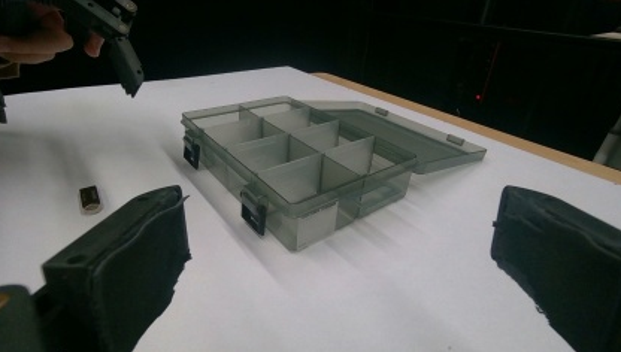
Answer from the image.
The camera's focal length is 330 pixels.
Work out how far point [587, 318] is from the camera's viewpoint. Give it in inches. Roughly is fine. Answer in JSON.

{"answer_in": 3}

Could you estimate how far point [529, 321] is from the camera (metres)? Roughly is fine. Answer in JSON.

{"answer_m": 0.18}

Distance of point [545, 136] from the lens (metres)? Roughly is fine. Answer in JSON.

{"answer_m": 1.34}

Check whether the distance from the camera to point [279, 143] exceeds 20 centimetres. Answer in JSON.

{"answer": true}

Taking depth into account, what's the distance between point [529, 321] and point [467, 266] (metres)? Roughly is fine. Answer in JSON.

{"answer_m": 0.05}

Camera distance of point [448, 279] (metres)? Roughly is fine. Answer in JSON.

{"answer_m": 0.21}

